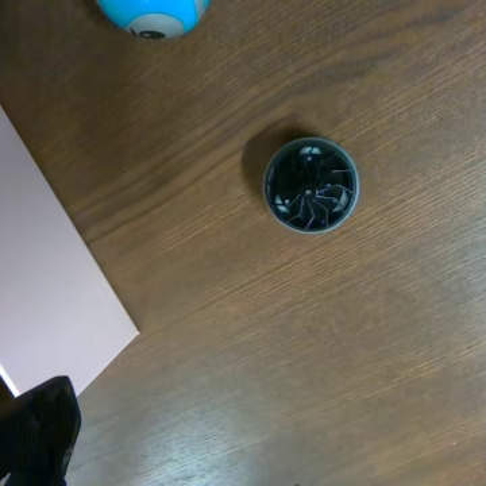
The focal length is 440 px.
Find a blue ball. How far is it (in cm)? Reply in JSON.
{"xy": [154, 19], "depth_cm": 20.4}
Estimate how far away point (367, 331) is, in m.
0.282
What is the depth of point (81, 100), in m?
0.265
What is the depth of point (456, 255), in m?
0.260
